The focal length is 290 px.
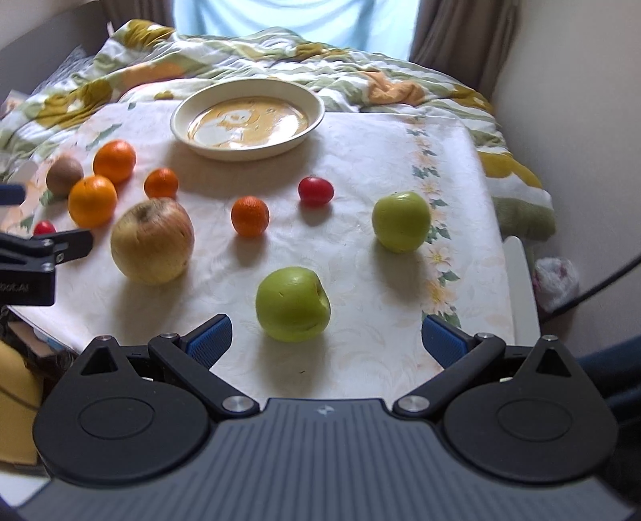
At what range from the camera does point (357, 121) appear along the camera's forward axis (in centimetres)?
40.0

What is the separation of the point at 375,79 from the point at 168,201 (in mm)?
845

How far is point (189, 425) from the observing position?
0.151 ft

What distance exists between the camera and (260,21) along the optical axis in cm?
120.2

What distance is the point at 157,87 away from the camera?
2.314ft

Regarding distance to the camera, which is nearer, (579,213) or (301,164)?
(301,164)

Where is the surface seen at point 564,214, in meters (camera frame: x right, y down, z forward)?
(0.681, -0.090, 0.641)

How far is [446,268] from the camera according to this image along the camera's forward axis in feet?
0.854

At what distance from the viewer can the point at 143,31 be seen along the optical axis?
2.568 ft

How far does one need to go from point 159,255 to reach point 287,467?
18.7 centimetres

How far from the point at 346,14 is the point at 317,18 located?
5.77 inches

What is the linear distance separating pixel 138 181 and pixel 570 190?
38.07 inches

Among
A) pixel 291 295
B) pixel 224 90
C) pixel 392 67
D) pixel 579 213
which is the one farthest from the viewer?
pixel 392 67

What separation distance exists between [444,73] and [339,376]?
1.457 meters

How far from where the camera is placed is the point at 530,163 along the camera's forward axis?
0.826 meters

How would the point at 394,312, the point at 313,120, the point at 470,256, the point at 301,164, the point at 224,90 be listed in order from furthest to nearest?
the point at 224,90 > the point at 313,120 > the point at 301,164 > the point at 470,256 > the point at 394,312

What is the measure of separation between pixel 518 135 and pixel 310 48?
0.882 meters

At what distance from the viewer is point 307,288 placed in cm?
18.6

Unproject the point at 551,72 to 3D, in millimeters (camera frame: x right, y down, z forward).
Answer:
(762, -584, 652)

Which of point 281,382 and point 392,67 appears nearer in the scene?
point 281,382

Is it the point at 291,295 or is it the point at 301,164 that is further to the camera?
the point at 301,164

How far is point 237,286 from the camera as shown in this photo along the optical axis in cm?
23.0

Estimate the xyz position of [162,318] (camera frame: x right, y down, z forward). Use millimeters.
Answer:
(-126, 56, 205)
